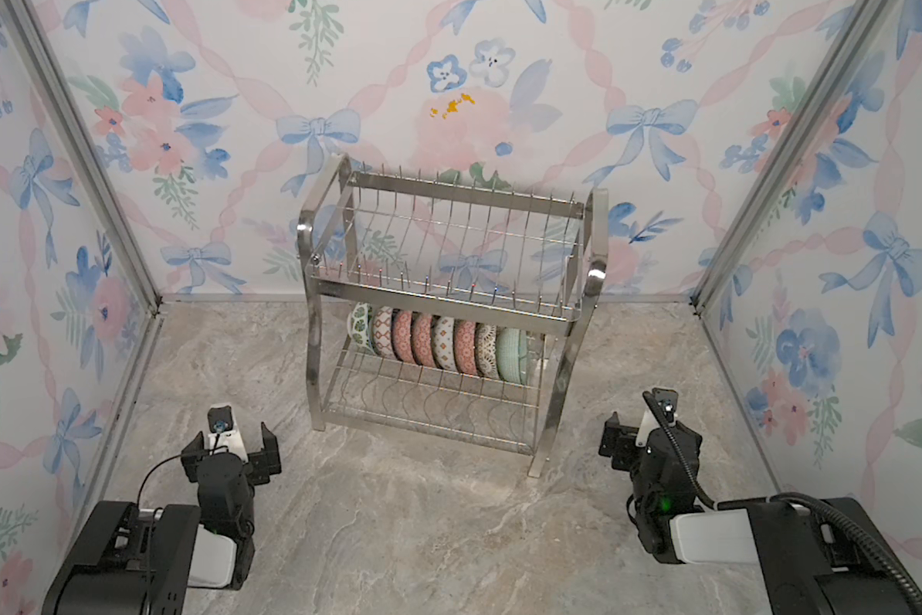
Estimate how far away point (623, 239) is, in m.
1.155
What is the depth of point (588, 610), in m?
0.838
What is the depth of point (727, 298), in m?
1.197
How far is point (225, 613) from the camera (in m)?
0.833
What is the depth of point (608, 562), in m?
0.882
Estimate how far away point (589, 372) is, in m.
1.124
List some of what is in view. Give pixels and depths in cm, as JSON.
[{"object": "green leaf pattern bowl", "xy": [360, 324], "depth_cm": 102.5}, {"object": "blue triangle pattern bowl", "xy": [384, 338], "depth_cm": 102.5}, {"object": "maroon patterned white bowl", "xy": [486, 333], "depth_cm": 100.7}, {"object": "black floral bowl", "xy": [464, 339], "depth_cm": 100.1}, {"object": "black floral bowl", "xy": [401, 326], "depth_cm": 101.9}]
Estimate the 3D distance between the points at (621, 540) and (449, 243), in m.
0.621
